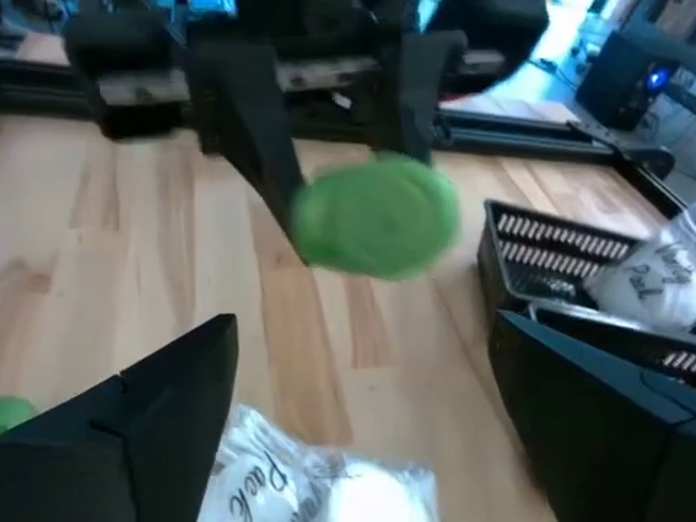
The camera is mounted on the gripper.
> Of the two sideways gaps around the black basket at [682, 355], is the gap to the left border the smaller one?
no
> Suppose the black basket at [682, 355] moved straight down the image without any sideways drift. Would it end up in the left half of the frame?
no
